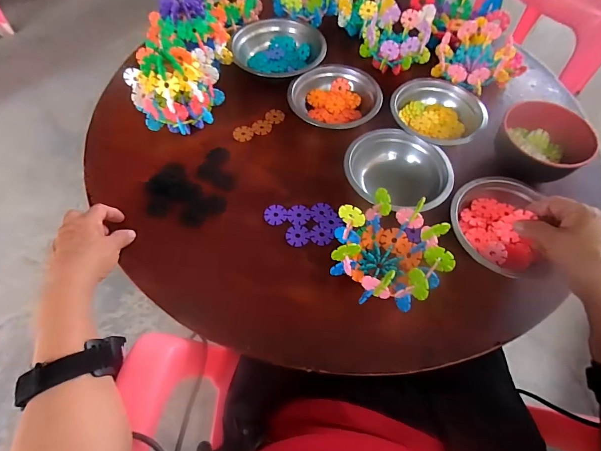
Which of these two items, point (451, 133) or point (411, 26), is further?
point (411, 26)

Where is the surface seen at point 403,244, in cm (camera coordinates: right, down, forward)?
(12.6, 2.3, 41.7)

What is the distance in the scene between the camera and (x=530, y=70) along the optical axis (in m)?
0.61

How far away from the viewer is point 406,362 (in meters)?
0.38

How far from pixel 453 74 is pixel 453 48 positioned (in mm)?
94

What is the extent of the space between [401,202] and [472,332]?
19.9 cm

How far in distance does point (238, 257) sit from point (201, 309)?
7.9cm

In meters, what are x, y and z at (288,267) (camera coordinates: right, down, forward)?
(-0.016, 0.053, 0.436)

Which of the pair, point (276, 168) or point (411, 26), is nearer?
point (276, 168)

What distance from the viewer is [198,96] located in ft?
1.56

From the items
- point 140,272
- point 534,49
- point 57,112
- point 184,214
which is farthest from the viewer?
point 534,49

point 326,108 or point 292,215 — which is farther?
point 326,108

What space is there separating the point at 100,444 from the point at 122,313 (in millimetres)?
727

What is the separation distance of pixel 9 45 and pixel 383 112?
1633 mm

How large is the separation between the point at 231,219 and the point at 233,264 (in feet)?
0.22

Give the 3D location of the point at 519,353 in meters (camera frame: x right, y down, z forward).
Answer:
(0.547, 0.319, 0.844)

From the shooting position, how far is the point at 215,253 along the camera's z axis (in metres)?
0.45

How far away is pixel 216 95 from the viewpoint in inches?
20.55

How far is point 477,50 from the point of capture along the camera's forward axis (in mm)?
583

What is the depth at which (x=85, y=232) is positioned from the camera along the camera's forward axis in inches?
14.98

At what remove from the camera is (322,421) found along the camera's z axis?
34.5 centimetres

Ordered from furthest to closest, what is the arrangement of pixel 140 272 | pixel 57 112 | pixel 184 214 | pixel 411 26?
pixel 57 112
pixel 411 26
pixel 184 214
pixel 140 272

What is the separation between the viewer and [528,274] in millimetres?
421
